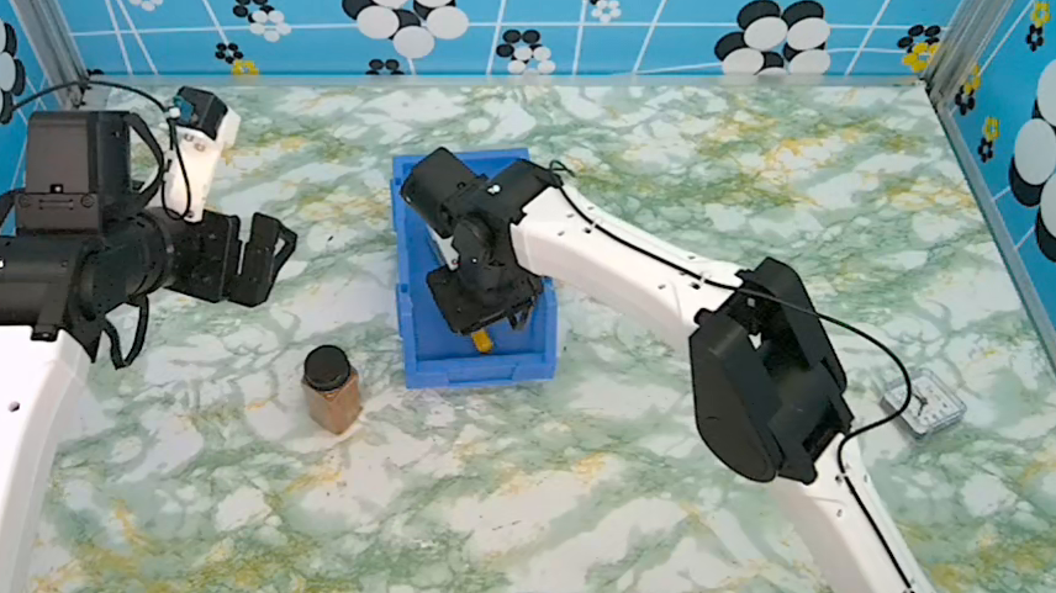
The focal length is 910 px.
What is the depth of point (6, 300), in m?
0.481
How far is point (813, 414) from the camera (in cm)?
60.9
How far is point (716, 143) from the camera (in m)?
1.154
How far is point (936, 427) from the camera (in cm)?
89.3
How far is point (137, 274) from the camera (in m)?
0.594
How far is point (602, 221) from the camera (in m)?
0.679
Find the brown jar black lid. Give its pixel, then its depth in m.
(332, 384), 0.849 m
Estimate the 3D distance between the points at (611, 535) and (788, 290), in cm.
37.4
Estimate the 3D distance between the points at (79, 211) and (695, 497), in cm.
63.5
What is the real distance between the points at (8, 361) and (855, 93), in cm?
108.7
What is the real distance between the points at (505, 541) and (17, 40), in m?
0.835
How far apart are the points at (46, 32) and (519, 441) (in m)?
0.790
